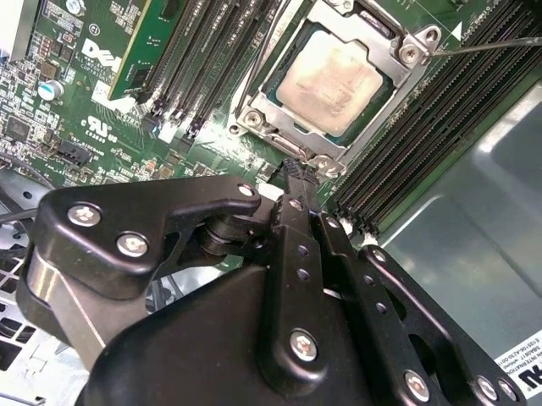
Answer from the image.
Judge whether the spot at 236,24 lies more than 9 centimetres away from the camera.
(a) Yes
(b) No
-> (a) Yes
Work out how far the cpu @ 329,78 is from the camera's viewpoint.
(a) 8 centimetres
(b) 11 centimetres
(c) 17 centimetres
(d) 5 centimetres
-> (c) 17 centimetres
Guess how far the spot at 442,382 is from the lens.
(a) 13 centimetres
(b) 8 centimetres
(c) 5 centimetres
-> (b) 8 centimetres
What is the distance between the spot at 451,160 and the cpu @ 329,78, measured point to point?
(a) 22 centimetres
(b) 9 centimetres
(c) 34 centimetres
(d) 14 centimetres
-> (b) 9 centimetres
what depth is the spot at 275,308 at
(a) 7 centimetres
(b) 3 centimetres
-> (a) 7 centimetres
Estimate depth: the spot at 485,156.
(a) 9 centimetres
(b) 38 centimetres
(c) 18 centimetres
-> (c) 18 centimetres
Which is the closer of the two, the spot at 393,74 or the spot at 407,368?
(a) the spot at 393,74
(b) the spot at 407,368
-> (b) the spot at 407,368
